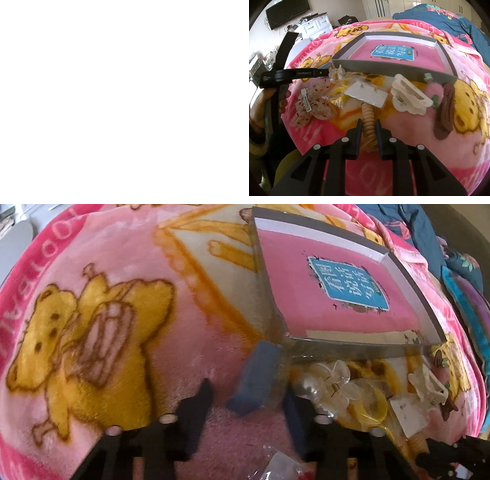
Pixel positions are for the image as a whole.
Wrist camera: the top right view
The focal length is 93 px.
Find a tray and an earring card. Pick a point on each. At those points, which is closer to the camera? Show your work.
Tray: at (385, 68), depth ≈ 17.8 cm
Earring card: at (368, 94), depth ≈ 14.7 cm
Compare the depths: 14.7 < 17.8
Answer: earring card
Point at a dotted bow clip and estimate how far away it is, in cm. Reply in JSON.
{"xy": [315, 109], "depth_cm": 13.7}
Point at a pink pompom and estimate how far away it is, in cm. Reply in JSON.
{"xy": [434, 92], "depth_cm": 11.2}
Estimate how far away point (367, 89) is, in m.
0.153
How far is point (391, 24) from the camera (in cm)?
41.5
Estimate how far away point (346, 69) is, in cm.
22.4
